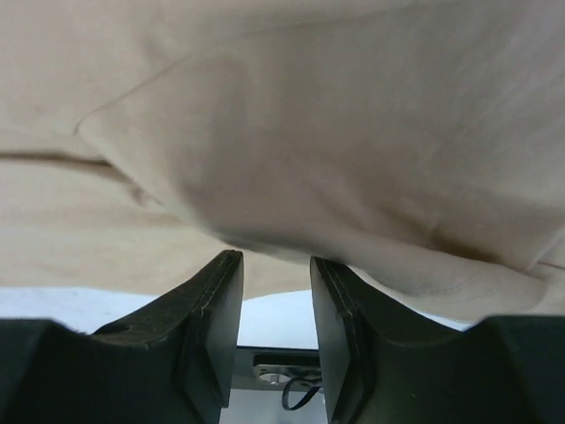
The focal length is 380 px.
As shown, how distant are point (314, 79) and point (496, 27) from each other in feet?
0.153

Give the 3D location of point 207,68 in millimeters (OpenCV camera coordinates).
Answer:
(-21, -40, 104)

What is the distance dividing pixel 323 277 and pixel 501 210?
7.6 cm

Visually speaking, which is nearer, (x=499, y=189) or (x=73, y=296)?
(x=499, y=189)

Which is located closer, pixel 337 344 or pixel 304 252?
pixel 337 344

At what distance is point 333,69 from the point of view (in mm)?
103

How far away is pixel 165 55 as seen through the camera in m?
0.102

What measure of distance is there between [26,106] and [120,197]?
0.046 meters

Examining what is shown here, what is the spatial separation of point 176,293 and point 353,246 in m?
0.072

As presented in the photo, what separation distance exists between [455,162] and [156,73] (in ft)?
0.324

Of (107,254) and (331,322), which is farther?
(107,254)

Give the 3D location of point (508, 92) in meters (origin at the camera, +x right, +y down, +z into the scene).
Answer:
(0.064, -0.034, 0.106)

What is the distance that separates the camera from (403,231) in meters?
0.151

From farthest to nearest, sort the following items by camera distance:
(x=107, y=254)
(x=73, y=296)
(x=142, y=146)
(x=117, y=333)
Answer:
(x=73, y=296)
(x=107, y=254)
(x=142, y=146)
(x=117, y=333)

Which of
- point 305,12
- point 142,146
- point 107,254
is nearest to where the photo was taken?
point 305,12

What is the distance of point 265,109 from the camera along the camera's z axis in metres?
0.113

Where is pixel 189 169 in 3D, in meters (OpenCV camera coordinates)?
(-0.031, -0.014, 0.124)

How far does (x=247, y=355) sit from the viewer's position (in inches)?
13.13

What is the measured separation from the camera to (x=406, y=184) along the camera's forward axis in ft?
0.445

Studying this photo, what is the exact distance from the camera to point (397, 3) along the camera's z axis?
90 mm

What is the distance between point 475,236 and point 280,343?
20.5 cm

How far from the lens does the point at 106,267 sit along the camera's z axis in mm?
207

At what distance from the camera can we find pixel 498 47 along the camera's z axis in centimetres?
9.7
